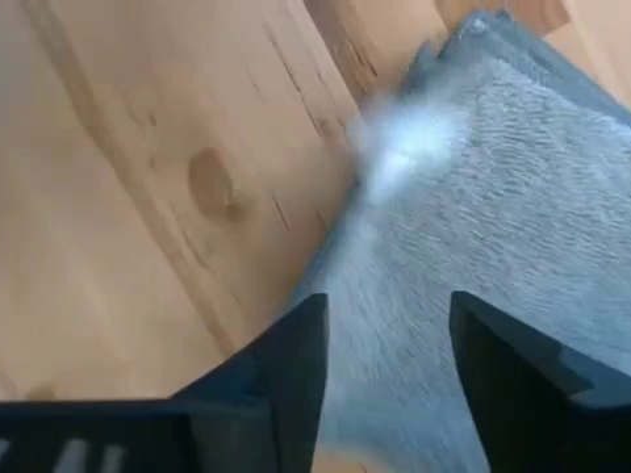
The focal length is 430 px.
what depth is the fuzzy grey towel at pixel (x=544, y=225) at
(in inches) 6.2
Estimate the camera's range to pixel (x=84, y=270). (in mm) 177
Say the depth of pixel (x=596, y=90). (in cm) 15.2
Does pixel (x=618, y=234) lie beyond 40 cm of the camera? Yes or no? No
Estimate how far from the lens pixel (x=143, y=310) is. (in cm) 17.5
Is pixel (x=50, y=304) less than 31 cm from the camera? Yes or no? Yes
